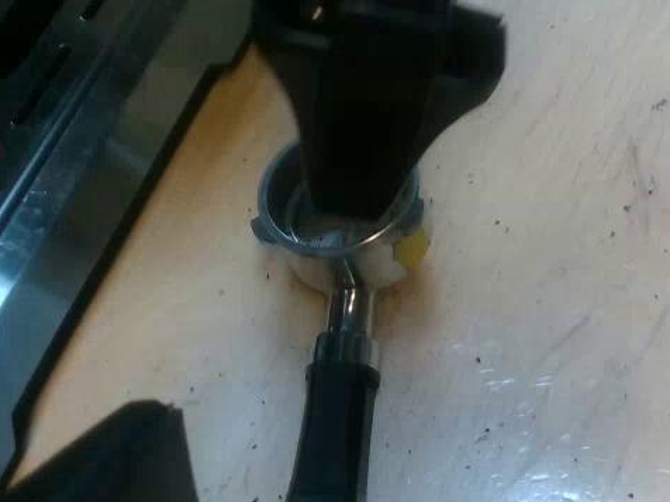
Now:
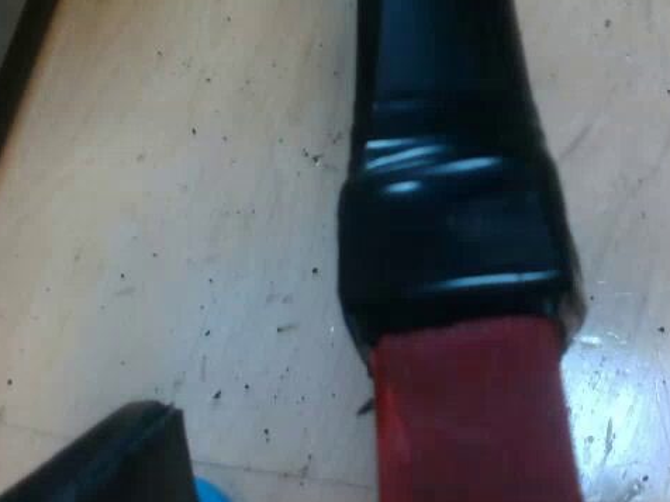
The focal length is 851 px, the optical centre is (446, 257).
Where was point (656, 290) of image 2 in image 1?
[630, 461]
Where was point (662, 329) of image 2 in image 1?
[631, 495]
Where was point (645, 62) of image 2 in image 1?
[639, 270]
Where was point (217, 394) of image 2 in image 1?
[254, 500]
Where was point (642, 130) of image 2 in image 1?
[632, 325]
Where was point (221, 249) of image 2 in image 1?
[276, 377]
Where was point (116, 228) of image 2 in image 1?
[192, 348]
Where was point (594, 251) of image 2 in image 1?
[582, 420]
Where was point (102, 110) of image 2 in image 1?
[195, 249]
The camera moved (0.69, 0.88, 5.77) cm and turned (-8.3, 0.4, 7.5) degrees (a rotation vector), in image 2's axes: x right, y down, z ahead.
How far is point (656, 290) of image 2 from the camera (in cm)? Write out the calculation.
In image 1: (630, 461)
Lens distortion: small
Corrected for the turn = (630, 461) rotated by (8.3, -0.4, -7.5) degrees = (636, 310)
Shift in x = 636 - 656 = -20 px
Pixels from centre = 636 - 446 = 190 px
Depth = (focal length * move right - pixels from centre * move ahead) / shift = (851 * 0.69 - 190 * 5.77) / (-20) = (587.19 - 1096.3) / (-20) = -509.11 / (-20) = 25.5 cm
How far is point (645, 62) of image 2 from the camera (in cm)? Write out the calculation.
In image 1: (639, 270)
Lens distortion: small
Corrected for the turn = (639, 270) rotated by (8.3, -0.4, -7.5) degrees = (627, 121)
Shift in y = 121 - 62 = 59 px
Pixels from centre = 121 - 257 = -136 px
Depth = (focal length * move down - pixels from centre * move ahead) / shift = (851 * 0.88 - (-136) * 5.77) / 59 = (748.88 - (-784.72)) / 59 = 1533.6 / 59 = 26.0 cm
